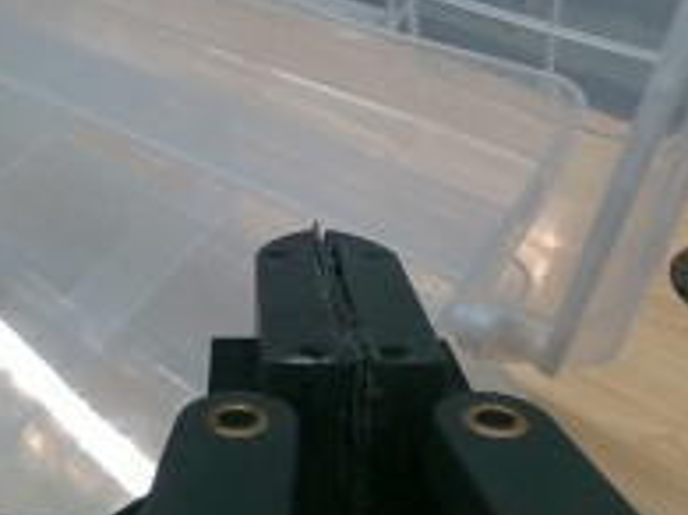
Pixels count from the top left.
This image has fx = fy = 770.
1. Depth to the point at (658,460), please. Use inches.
Approximately 12.8 in.
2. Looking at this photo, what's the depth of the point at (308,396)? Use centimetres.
Around 8.5 cm.
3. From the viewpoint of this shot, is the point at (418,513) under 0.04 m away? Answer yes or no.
No
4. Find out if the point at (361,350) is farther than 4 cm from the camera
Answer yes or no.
Yes
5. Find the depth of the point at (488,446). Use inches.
The camera is 2.8 in from the point at (488,446).
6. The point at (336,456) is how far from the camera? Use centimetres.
About 8.6 cm.
